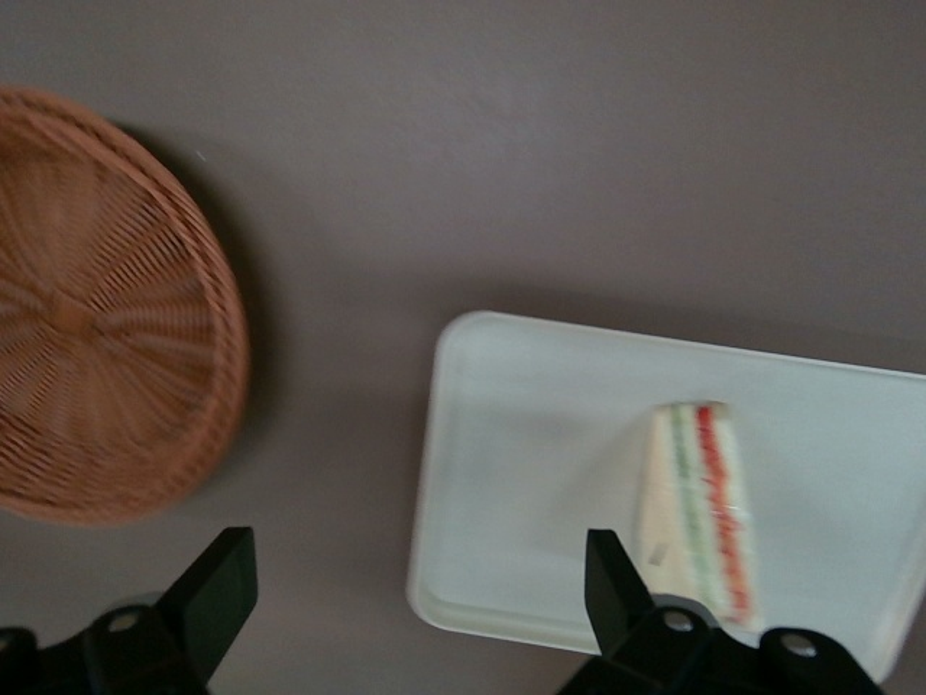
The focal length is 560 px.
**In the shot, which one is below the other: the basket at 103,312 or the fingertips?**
the fingertips

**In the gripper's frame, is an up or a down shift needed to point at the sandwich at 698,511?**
down

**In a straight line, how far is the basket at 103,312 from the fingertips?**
about 35.5 centimetres

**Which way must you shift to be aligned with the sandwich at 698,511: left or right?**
right

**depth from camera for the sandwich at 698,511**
about 34.9 centimetres

